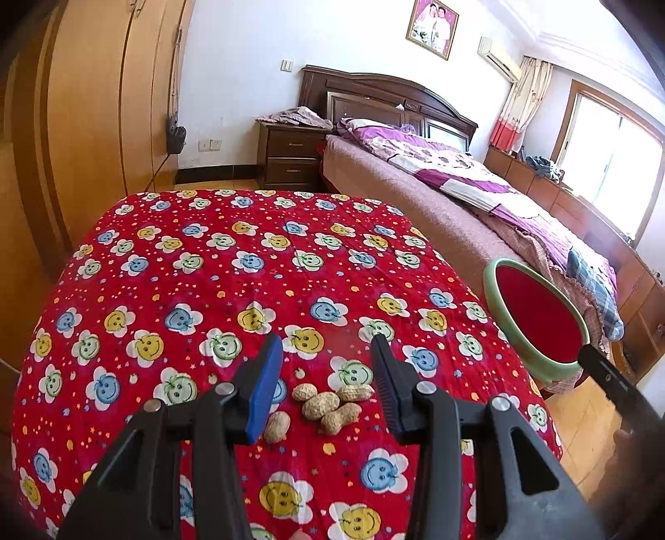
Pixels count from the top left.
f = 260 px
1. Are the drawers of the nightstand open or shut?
The nightstand's drawers are shut.
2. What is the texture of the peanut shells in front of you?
The peanut shells have a rough, bumpy texture.
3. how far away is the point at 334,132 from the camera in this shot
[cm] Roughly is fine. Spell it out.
One hundred sixty-seven centimetres
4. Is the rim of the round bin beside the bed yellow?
No, the bin's rim is green.
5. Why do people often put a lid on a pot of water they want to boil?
A lid keeps the heat in, so the water boils faster.
